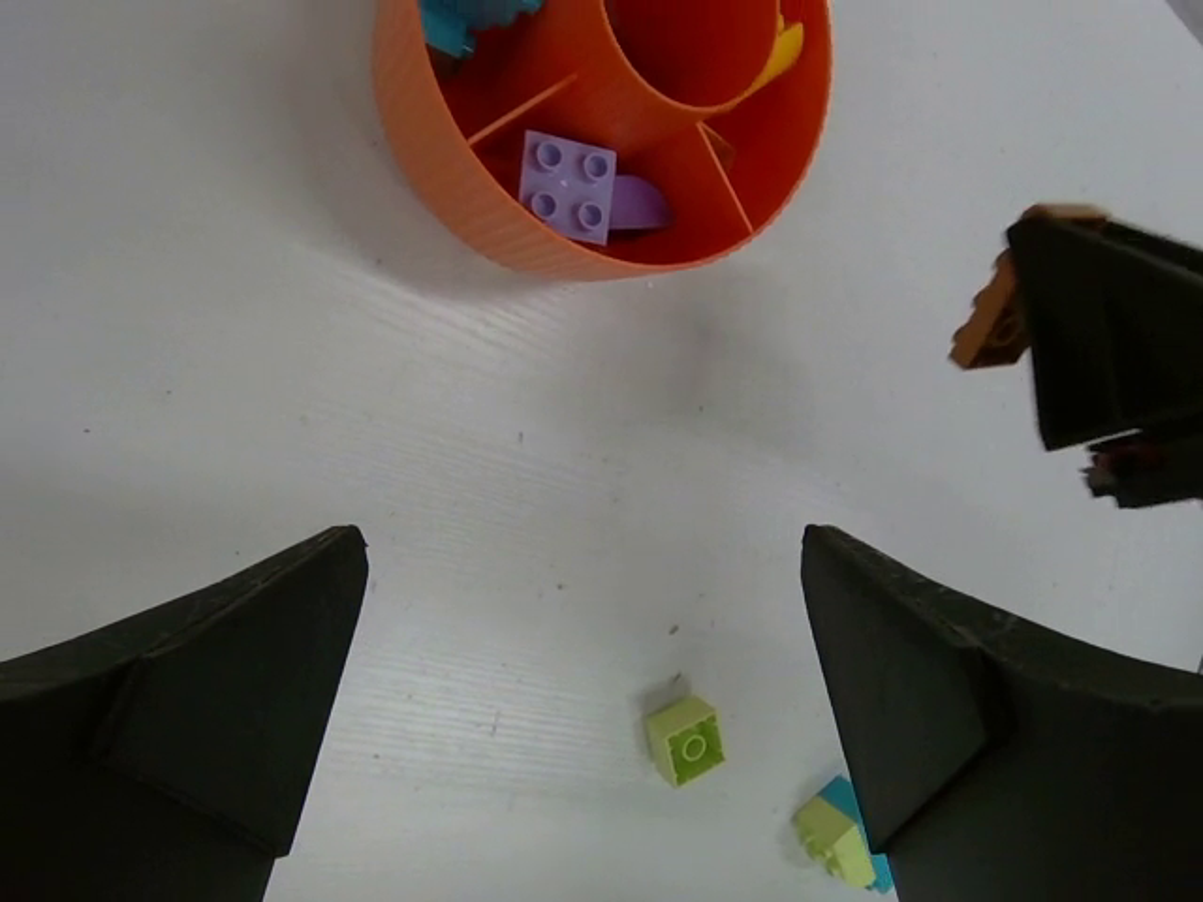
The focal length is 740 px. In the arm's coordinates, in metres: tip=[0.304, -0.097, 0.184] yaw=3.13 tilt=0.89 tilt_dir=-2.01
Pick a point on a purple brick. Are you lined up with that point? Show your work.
Purple brick: pixel (570, 185)
Spot straight below the gripper: (400, 462)
Offset right in the image ≈ 0.040 m
Offset up in the image ≈ 0.096 m
Image right, in the arm's axes = (cos(yaw), sin(yaw)) = (cos(3.13), sin(3.13)) = (-1.000, 0.012)
Image up, in the arm's axes = (-sin(yaw), cos(yaw)) = (-0.012, -1.000)
Move = offset right × image right + offset up × image up = 0.040 × (-1.000, 0.012) + 0.096 × (-0.012, -1.000) = (-0.041, -0.096) m
New position = tip + move = (0.304, -0.097) + (-0.041, -0.096) = (0.263, -0.193) m
Length of the move = √((-0.041)² + (-0.096)²) = 0.104 m
Lined up (within 0.02 m)? 0.104 ≥ 0.02, so no
